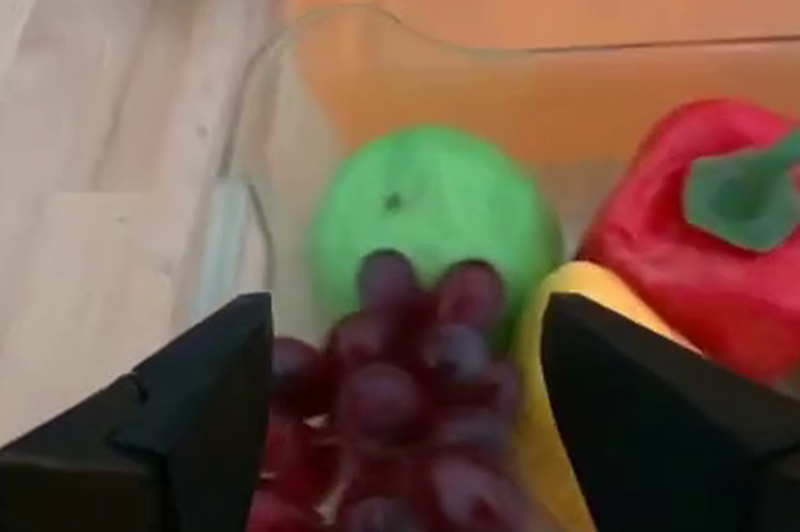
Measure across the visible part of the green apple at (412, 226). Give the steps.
Physical size ≈ 7.0 cm
Edge pixels: (318, 209), (560, 255)
Size in the image = sqrt((560 - 318)^2 + (255 - 209)^2) = 246 px
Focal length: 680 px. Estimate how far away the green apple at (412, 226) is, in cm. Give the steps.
Distance from the camera = focal length * physical size / size in the image = 680 * 7.0 / 246 = 19.3 cm
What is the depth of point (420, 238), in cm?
18.4
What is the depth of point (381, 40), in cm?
22.4
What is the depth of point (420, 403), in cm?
13.8
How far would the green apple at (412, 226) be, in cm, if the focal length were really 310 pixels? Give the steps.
Distance from the camera = focal length * physical size / size in the image = 310 * 7.0 / 246 = 8.8 cm
